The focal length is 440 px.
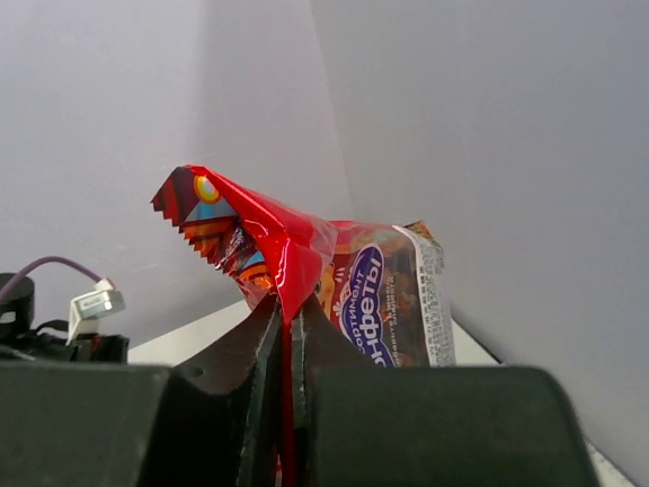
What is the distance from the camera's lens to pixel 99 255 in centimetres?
84.7

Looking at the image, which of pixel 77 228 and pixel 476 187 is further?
pixel 77 228

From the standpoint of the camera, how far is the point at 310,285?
0.130 meters

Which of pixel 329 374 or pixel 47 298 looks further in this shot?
pixel 47 298

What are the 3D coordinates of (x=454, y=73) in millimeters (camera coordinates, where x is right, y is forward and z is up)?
(159, 543, 208)

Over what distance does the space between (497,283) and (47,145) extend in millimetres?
758

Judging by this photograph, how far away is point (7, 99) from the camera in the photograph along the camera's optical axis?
674 mm

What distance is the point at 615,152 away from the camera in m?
0.392

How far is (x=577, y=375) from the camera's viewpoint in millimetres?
566

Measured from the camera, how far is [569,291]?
1.694ft

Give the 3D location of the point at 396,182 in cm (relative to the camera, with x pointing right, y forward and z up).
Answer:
(12.9, 80.2, 11.1)

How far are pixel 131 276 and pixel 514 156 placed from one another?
74.6cm

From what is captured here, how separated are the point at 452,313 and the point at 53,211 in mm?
752

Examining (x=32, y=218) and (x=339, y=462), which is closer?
(x=339, y=462)

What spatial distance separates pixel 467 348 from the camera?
0.753 meters

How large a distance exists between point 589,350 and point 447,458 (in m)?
0.590

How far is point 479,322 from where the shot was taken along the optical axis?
0.744m

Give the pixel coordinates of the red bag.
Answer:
(367, 291)
